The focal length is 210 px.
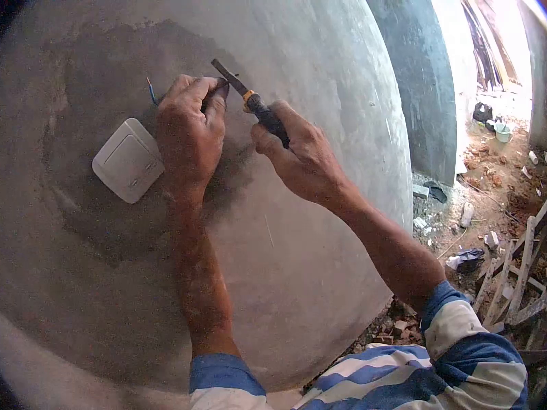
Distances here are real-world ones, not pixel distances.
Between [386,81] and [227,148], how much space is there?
0.425m

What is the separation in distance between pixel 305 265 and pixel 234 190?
255 millimetres

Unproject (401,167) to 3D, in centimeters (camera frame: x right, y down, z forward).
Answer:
(38.9, -11.5, 55.3)

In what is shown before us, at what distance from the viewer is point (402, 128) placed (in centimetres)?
49.5

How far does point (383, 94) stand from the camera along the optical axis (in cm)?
40.1

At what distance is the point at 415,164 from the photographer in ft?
5.546

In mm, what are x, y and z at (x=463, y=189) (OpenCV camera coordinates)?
(1731, -146, 1331)

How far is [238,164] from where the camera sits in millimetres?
285

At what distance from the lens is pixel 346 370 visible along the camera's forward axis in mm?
312

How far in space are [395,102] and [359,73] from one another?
6.72 inches

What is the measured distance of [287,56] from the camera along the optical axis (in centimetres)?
25.9

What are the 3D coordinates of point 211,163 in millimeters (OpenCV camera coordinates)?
(-61, -41, 200)

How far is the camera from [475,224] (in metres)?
1.122

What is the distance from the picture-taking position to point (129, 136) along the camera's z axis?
181mm

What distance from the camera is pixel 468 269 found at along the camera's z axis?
969mm
